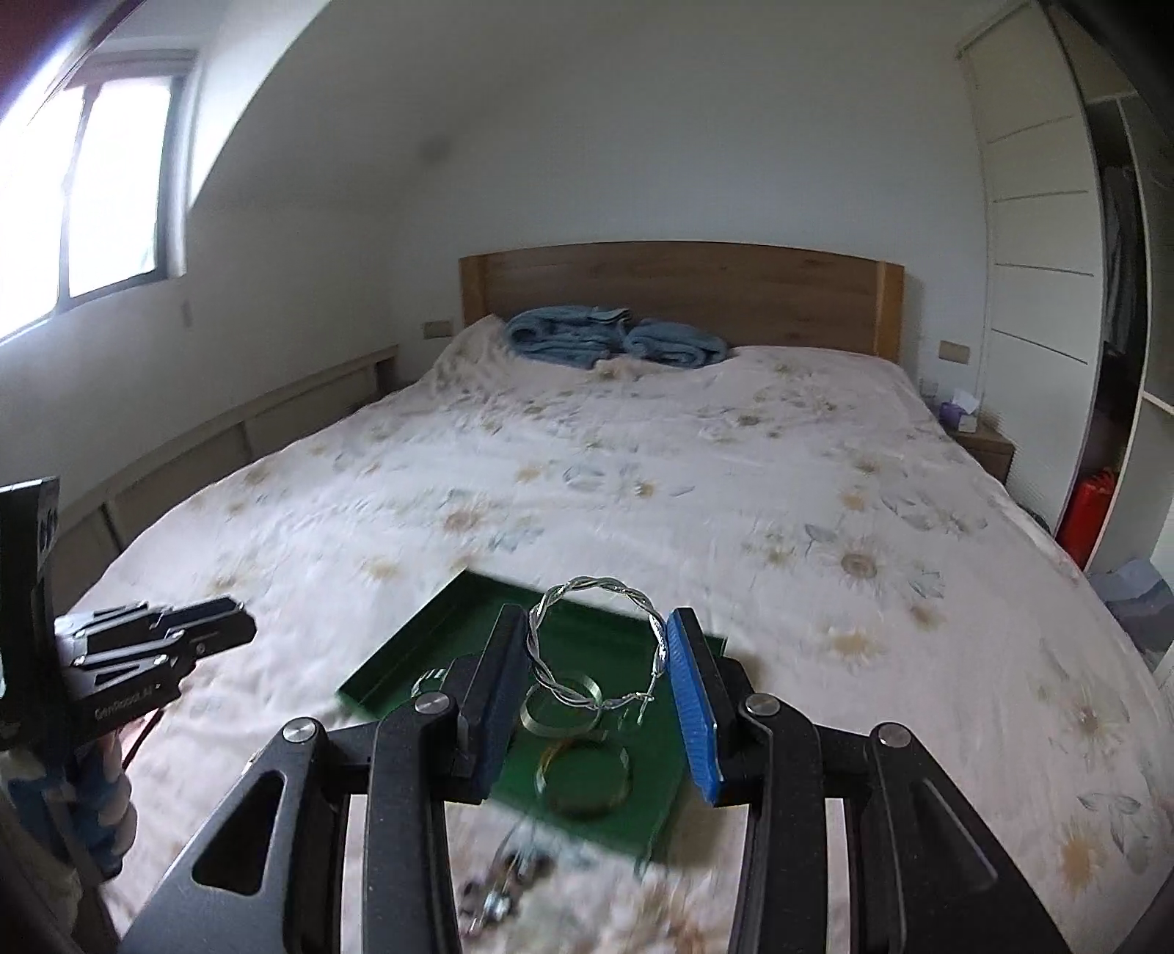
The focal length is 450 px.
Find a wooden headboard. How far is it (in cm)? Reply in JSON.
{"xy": [743, 293], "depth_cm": 153.8}
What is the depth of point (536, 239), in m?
1.680
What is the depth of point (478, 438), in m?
1.009
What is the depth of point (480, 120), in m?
1.469
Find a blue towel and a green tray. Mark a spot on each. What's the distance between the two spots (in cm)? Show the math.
Blue towel: pixel (670, 343), depth ≈ 141.2 cm
Green tray: pixel (601, 643), depth ≈ 44.2 cm
Gap in the image plane ≈ 70.0 cm
Depth gap = 141.2 − 44.2 = 97.0 cm
Distance = √(gap in the image plane² + depth gap²) = √(70.0² + 97.0²) = 119.6 cm
